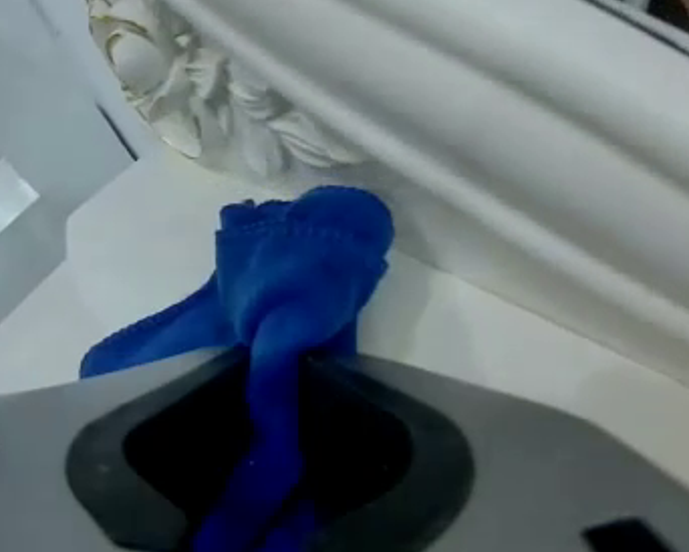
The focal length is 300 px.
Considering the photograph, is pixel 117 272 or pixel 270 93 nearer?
pixel 270 93

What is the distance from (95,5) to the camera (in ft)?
0.333

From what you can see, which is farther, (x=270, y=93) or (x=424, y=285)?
(x=424, y=285)

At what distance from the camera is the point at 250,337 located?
10.2cm

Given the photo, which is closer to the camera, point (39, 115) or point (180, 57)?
point (180, 57)

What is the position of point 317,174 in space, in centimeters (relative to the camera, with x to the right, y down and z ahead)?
(-1.1, -4.6, 13.4)

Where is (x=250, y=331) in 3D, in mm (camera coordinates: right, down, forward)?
(-31, 20, 102)

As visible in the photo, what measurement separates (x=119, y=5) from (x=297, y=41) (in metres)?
0.136

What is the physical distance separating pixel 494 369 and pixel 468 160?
0.286ft

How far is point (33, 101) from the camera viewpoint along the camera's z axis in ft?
1.158

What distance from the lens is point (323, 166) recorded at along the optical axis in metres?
0.125

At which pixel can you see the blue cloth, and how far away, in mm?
[297,266], 104 mm

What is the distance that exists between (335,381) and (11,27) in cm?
81.0

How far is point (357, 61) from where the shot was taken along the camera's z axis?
0.058m

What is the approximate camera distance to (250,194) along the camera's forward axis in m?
0.187

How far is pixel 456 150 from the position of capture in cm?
6.4

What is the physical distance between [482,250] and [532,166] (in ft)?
0.186

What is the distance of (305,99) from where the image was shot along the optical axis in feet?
0.255
